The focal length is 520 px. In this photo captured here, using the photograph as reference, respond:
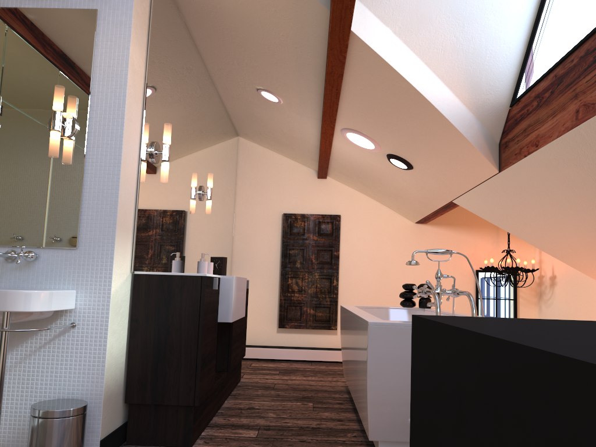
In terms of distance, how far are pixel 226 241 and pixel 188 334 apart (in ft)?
9.33

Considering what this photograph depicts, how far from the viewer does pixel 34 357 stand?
232cm

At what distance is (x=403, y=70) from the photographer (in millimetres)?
2772

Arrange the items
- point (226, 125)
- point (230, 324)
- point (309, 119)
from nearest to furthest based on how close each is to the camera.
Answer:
1. point (230, 324)
2. point (309, 119)
3. point (226, 125)

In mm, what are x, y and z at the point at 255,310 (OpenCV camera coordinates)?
(-471, 741, 5757)

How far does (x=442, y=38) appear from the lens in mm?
2810

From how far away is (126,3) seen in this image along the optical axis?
2.51 meters

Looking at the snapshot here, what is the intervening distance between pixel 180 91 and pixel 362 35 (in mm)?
1321

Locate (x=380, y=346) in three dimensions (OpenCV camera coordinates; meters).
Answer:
(0.37, 0.46, 2.32)

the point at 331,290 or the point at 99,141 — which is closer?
the point at 99,141

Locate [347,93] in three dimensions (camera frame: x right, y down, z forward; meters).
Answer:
(0.32, -0.98, 3.35)

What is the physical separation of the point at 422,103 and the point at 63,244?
205cm

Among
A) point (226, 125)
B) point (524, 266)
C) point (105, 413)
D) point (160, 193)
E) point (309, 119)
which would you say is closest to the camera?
point (105, 413)

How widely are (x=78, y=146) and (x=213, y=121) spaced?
2.18 meters

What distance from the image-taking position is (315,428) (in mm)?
2952

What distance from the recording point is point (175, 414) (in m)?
2.55

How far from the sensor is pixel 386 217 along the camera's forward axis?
5.82 meters

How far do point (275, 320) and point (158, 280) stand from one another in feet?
10.7

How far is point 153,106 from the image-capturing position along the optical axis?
110 inches

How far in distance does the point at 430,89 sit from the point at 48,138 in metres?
2.01

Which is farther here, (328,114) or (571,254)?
(328,114)

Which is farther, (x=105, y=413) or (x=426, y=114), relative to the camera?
(x=426, y=114)

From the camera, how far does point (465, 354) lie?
0.44 metres
